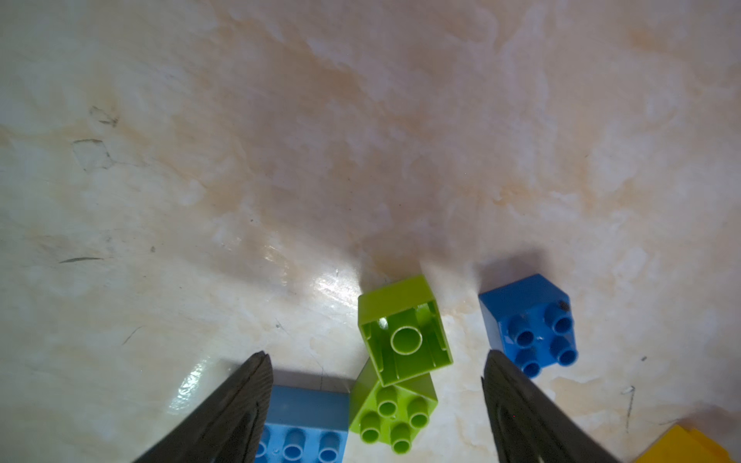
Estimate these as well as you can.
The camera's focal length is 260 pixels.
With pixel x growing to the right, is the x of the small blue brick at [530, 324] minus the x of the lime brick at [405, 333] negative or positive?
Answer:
Positive.
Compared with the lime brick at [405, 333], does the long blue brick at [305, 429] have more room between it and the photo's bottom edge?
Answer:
No.
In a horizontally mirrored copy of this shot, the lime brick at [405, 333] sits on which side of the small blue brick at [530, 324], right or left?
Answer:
Right.
